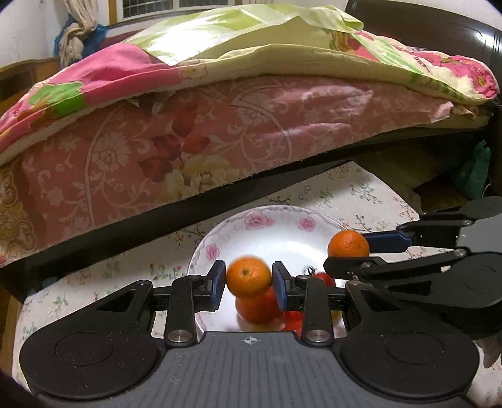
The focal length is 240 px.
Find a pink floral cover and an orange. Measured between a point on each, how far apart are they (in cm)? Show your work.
Pink floral cover: pixel (124, 160), depth: about 21.4 cm
Orange: pixel (248, 275), depth: about 13.8 cm
Difference across the image: about 15.7 cm
Depth difference = 21.4 - 13.8 = 7.6 cm
Straight-line distance = sqrt(difference across the image^2 + depth difference^2) = sqrt(15.7^2 + 7.6^2) = 17.4 cm
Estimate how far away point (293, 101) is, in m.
0.257
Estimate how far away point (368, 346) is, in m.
0.051
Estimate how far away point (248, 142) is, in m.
0.258
